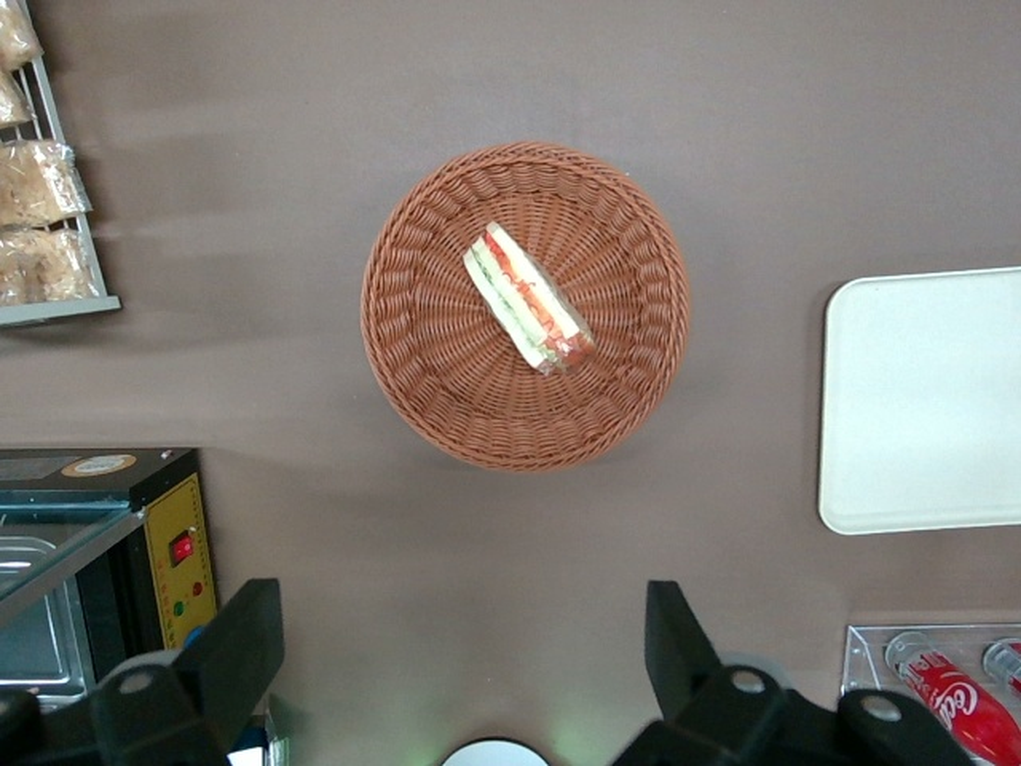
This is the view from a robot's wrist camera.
Comparing how far the basket and the sandwich are from the camera, the nearer is the sandwich.
The width of the sandwich is 5cm.
The real-world width of the basket is close to 29cm.
The Euclidean distance from the sandwich at column 527, row 299 to the basket at column 433, row 383 measures 15cm.
